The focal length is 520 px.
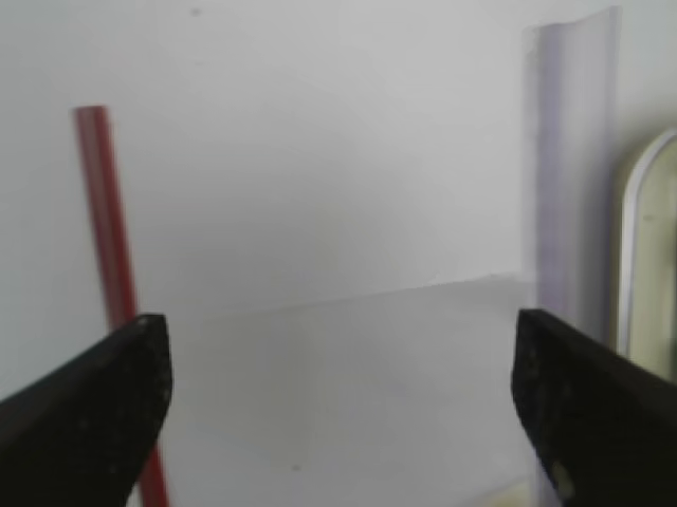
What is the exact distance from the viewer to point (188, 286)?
0.20 meters

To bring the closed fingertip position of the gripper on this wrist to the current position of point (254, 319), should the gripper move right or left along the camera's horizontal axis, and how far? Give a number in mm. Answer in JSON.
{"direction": "left", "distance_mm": 34}

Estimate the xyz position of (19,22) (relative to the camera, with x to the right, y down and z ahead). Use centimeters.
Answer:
(-10.8, -7.0, 17.6)

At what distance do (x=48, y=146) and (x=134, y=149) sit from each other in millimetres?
30

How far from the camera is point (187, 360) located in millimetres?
205

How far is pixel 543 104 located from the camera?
191 millimetres

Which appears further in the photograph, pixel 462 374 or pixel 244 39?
pixel 462 374

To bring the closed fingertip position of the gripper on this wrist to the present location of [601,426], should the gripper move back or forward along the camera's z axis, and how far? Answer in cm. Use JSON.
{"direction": "back", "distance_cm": 3.6}

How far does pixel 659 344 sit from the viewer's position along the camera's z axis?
0.702 feet

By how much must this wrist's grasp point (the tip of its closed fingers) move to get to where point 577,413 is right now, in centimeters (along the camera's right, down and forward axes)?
(4.1, 0.5, -2.8)

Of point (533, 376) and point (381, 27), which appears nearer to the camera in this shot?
point (533, 376)

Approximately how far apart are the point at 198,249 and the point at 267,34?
0.269 ft

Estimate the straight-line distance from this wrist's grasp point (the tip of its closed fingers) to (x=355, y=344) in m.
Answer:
0.09

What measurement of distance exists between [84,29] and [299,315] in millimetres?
127

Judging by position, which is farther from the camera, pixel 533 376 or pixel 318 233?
pixel 318 233

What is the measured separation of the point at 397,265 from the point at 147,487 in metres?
0.14

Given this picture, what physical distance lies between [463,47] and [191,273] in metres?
0.13

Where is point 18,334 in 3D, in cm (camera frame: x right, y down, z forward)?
(-12.2, 4.0, 19.9)

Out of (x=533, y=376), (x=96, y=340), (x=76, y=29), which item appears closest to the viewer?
(x=533, y=376)

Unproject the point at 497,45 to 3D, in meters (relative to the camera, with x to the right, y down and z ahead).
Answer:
(0.056, -0.065, 0.185)

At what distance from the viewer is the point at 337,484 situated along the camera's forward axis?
220 mm

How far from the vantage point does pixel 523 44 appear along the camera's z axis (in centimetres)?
18.6

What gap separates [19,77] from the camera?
0.18 metres

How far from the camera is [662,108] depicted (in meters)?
0.19

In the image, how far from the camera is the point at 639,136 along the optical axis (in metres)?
0.20

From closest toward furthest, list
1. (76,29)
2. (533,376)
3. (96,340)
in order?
(533,376)
(76,29)
(96,340)
